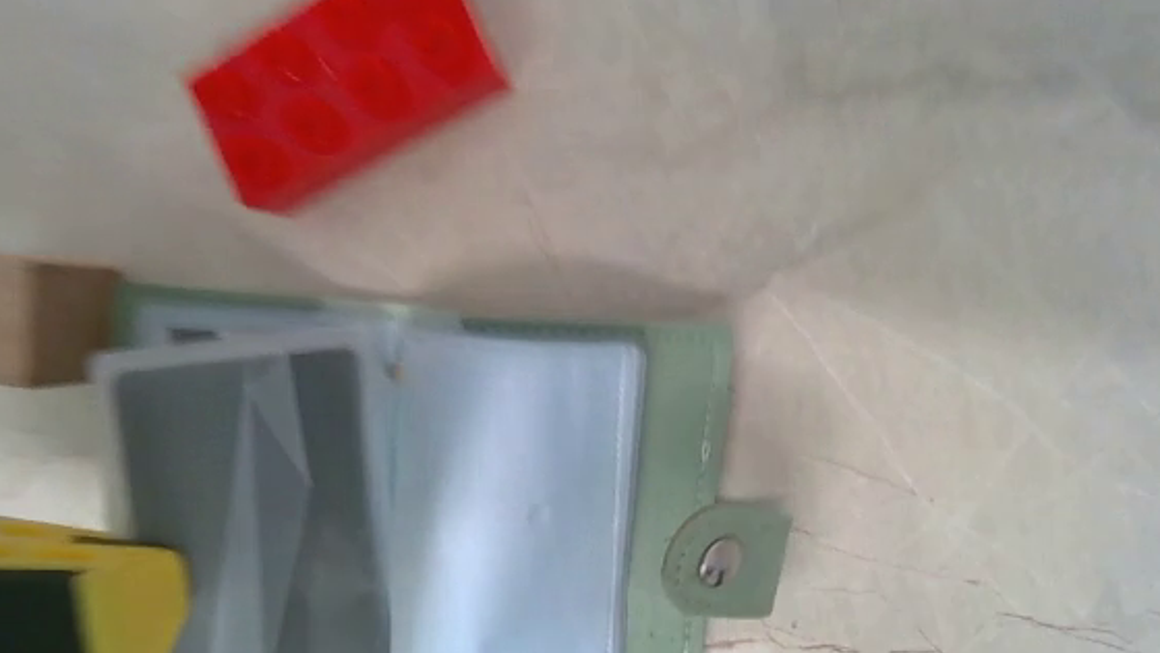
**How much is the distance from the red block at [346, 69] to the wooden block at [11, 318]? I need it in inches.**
3.8

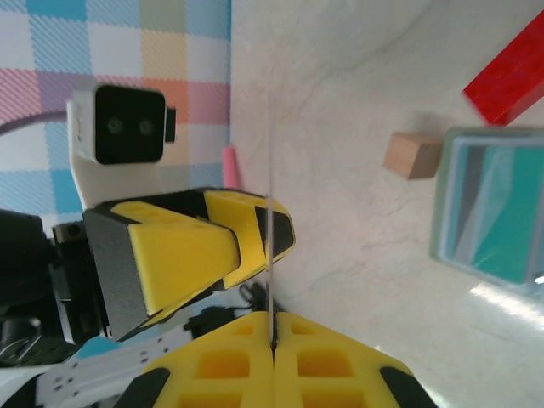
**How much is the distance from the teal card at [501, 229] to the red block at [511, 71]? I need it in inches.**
3.8

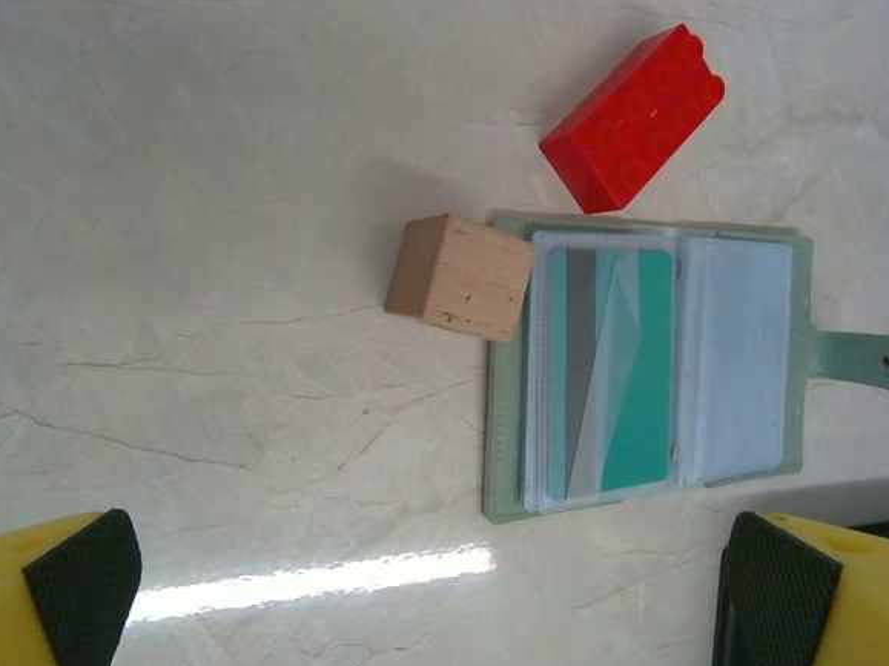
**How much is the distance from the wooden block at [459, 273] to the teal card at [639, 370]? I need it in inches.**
3.6

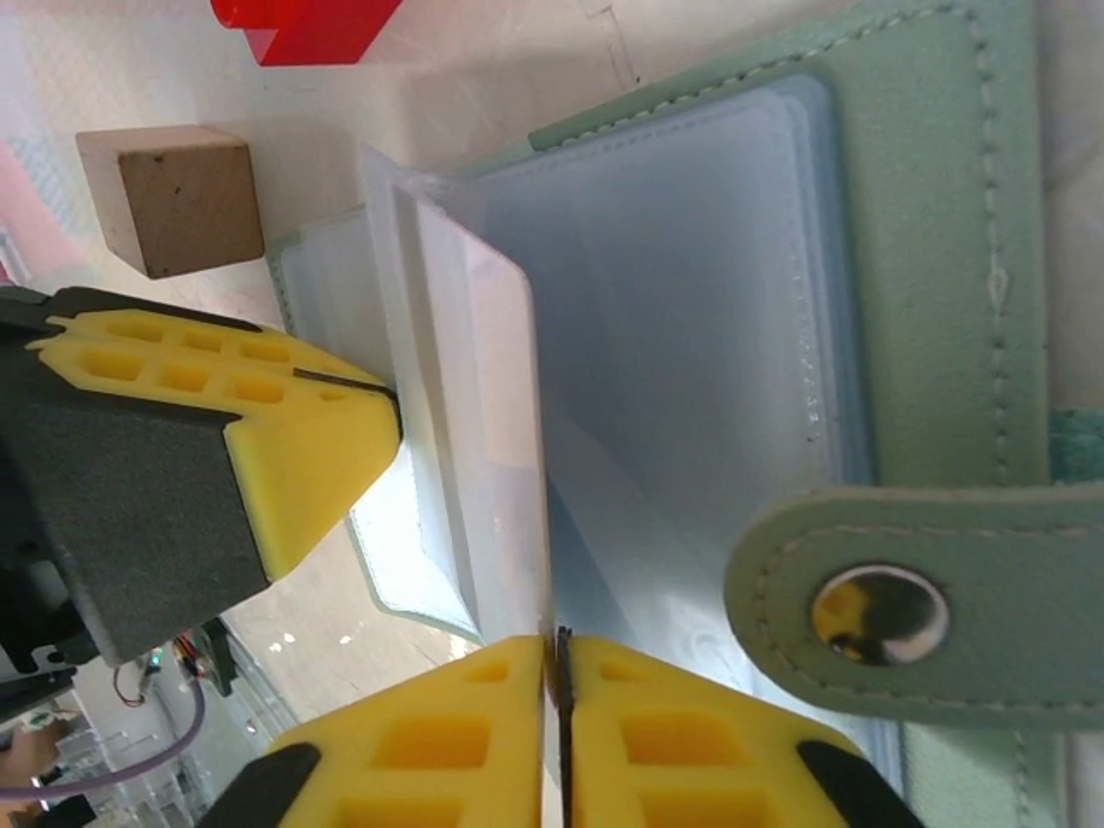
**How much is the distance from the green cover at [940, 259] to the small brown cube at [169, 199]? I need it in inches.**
6.3

